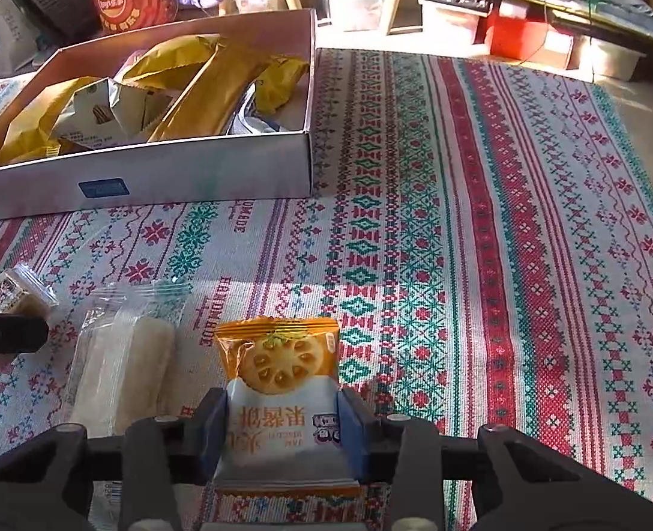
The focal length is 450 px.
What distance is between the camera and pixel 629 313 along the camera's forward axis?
0.682ft

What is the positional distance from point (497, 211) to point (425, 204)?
4.5 centimetres

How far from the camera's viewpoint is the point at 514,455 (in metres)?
0.079

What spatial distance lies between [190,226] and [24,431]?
14.4 centimetres

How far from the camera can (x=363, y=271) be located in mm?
226

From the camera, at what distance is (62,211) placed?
0.261m

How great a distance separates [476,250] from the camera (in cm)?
23.5

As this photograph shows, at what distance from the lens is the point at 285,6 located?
1.111 metres

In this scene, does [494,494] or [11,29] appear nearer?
[494,494]

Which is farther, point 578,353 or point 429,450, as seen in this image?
point 578,353

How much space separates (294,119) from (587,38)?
108.1cm

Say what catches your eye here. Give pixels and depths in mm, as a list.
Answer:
- pale bar (126,369): 168 mm
- open white snack box (141,185): 245 mm
- orange-and-white jam biscuit packet (282,387): 141 mm

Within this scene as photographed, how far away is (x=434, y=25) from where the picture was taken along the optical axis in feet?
3.467

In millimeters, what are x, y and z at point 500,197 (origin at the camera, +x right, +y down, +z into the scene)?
(108, -42, 259)

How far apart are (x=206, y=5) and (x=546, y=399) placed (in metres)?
1.273

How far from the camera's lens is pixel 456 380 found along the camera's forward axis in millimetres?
188

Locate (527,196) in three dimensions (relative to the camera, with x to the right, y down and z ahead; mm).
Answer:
(128, -44, 261)
